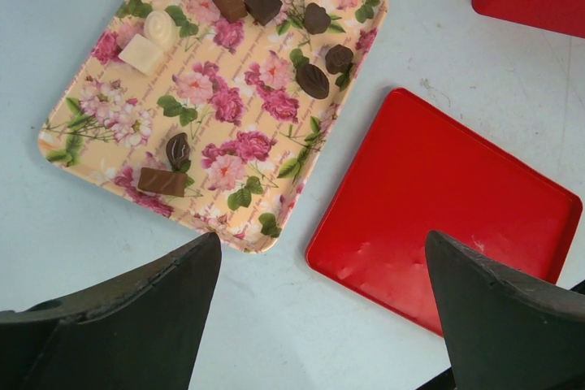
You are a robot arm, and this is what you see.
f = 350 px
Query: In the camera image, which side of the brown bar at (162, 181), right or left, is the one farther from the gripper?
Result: Left
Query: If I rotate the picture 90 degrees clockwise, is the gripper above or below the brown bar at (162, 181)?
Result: Below
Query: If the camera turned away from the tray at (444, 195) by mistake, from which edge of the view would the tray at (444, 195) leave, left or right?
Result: Right
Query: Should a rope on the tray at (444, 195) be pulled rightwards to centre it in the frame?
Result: No
